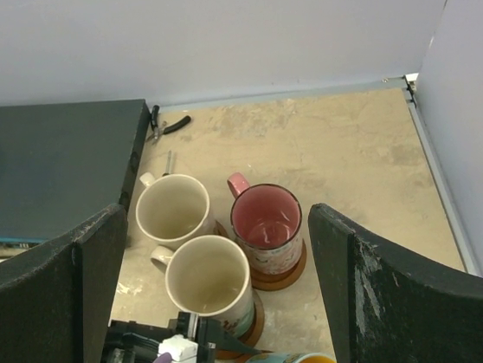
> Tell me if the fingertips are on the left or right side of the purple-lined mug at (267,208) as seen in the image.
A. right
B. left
B
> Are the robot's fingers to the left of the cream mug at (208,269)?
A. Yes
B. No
B
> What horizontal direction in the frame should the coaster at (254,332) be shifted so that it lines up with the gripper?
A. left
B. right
A
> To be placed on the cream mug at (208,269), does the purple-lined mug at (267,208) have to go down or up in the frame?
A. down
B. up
A
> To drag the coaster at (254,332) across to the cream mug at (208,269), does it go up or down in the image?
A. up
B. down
A
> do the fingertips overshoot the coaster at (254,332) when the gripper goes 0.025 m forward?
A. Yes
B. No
B
